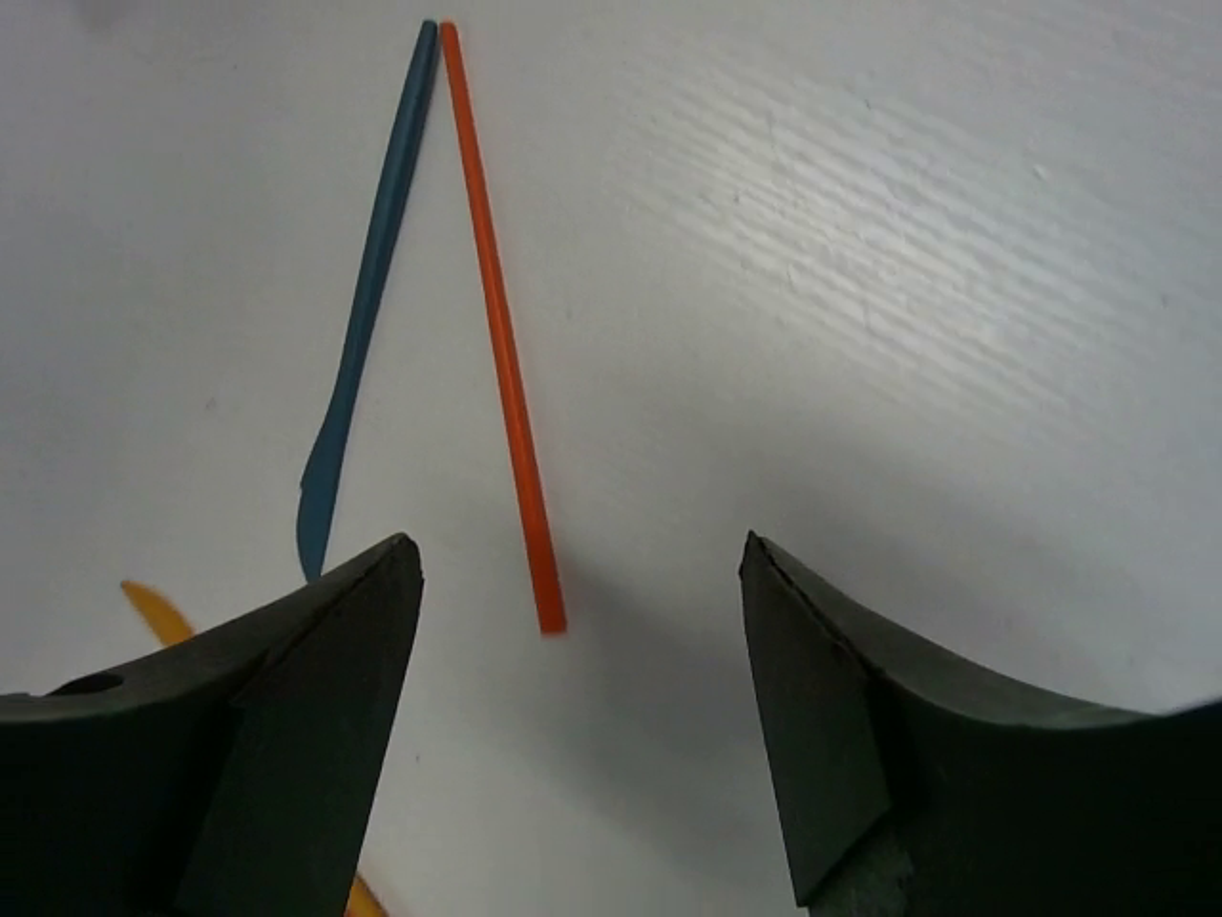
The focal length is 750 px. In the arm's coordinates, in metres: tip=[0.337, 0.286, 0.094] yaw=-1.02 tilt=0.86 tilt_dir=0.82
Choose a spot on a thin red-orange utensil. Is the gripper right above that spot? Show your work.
Thin red-orange utensil: pixel (541, 554)
Where the gripper would land: (667, 509)
Error right in the picture ≈ -0.040 m
Error up in the picture ≈ -0.016 m
Picture right, in the arm's axes = (cos(yaw), sin(yaw)) = (cos(-1.02), sin(-1.02)) = (0.523, -0.852)
Picture up, in the arm's axes = (-sin(yaw), cos(yaw)) = (0.852, 0.523)
Move = error right × picture right + error up × picture up = -0.040 × (0.523, -0.852) + (-0.016) × (0.852, 0.523) = (-0.035, 0.026) m
Goal = tip + move = (0.337, 0.286) + (-0.035, 0.026) = (0.302, 0.312) m
Distance to move = √((-0.035)² + 0.026²) = 0.044 m
Lined up (within 0.02 m)? 0.044 ≥ 0.02, so no
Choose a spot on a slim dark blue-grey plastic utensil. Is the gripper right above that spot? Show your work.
Slim dark blue-grey plastic utensil: pixel (319, 478)
Where the gripper would land: (667, 509)
Error right in the picture ≈ -0.121 m
Error up in the picture ≈ 0.005 m
Picture right, in the arm's axes = (cos(yaw), sin(yaw)) = (cos(-1.02), sin(-1.02)) = (0.523, -0.852)
Picture up, in the arm's axes = (-sin(yaw), cos(yaw)) = (0.852, 0.523)
Move = error right × picture right + error up × picture up = -0.121 × (0.523, -0.852) + 0.005 × (0.852, 0.523) = (-0.059, 0.106) m
Goal = tip + move = (0.337, 0.286) + (-0.059, 0.106) = (0.278, 0.392) m
Distance to move = √((-0.059)² + 0.106²) = 0.121 m
Lined up (within 0.02 m)? 0.121 ≥ 0.02, so no
